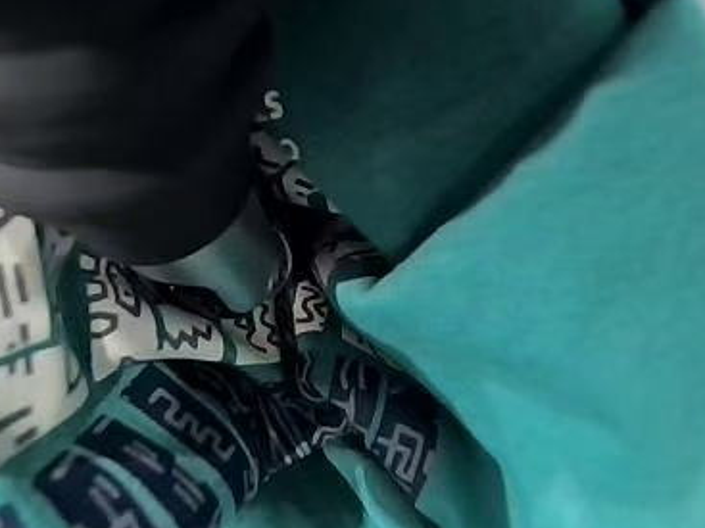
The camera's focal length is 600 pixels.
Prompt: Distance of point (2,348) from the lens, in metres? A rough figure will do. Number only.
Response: 0.08

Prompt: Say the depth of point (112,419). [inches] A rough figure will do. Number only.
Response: 3

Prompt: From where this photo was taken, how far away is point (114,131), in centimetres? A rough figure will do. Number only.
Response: 7

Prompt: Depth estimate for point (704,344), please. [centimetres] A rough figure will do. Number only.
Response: 8

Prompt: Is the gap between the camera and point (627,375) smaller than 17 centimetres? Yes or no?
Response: Yes

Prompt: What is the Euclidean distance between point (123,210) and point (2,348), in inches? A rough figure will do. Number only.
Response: 1

